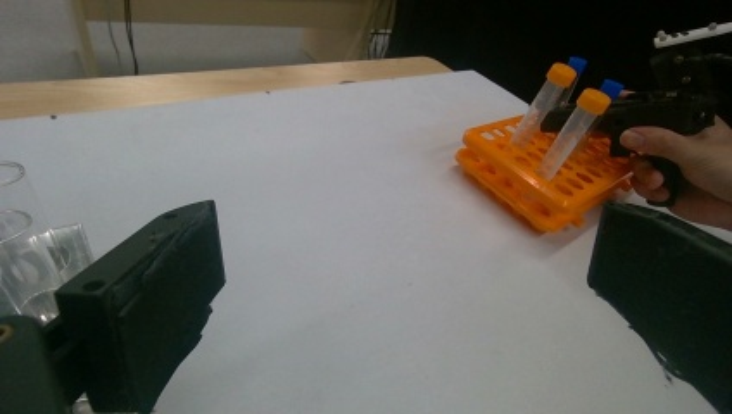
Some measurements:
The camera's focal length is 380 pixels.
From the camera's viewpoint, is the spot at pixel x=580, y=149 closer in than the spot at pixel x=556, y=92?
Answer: No.
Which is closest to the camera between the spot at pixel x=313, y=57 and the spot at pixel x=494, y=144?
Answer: Weighing the spot at pixel x=313, y=57 against the spot at pixel x=494, y=144 for camera distance, the nearer is the spot at pixel x=494, y=144.
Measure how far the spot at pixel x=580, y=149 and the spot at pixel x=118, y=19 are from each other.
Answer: In the real scene, the spot at pixel x=580, y=149 and the spot at pixel x=118, y=19 are separated by 57.1 in, point to point.
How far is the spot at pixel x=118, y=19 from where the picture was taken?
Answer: The distance between the lens and the spot at pixel x=118, y=19 is 48.4 in.
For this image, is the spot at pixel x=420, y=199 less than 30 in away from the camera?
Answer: Yes.
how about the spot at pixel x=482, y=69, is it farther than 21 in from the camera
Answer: Yes.
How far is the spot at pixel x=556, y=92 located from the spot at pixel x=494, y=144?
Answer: distance from the spot at pixel x=556, y=92 to the spot at pixel x=494, y=144 is roughly 2.7 in
